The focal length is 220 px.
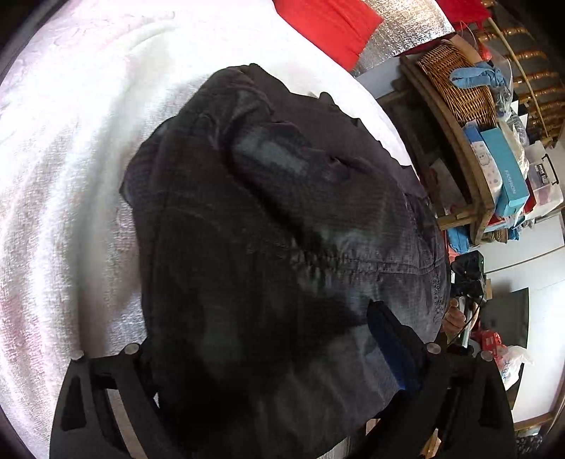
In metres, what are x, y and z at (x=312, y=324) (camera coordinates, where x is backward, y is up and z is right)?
(-0.099, -0.039, 0.015)

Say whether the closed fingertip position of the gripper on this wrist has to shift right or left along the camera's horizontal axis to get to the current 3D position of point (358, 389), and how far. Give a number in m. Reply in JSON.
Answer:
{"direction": "right", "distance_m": 0.047}

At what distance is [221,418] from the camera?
0.213 ft

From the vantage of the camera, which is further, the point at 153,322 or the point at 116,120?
the point at 116,120

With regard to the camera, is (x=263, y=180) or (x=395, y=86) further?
(x=395, y=86)

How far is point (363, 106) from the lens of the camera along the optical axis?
41.3cm

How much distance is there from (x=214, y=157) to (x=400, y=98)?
4.199 ft

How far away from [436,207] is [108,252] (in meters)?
1.038

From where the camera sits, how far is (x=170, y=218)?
81mm

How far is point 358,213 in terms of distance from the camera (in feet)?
0.408

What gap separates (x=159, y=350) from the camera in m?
0.067

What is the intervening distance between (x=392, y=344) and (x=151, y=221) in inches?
4.65

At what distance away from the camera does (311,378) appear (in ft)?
0.297

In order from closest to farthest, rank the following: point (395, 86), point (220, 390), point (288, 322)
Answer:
point (220, 390)
point (288, 322)
point (395, 86)

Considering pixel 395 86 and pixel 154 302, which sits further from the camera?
pixel 395 86

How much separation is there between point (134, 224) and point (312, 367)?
0.120 metres

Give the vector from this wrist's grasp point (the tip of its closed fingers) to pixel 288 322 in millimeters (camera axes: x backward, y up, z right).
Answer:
(37, -1, 3)

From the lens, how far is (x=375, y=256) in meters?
0.125

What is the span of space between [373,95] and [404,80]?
22.0 centimetres

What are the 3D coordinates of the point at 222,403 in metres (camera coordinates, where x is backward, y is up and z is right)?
(-0.068, -0.065, -0.024)

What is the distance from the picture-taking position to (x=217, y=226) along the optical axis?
0.292 feet

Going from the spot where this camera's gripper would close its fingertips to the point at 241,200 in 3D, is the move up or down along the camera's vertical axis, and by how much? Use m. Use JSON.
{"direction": "up", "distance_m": 0.054}

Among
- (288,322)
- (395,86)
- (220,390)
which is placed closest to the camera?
(220,390)

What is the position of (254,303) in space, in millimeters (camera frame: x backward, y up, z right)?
(-89, -26, -11)

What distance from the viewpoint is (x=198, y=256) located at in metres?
0.083

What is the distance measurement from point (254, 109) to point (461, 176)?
1.026 m

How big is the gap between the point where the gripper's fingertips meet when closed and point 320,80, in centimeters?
39.9
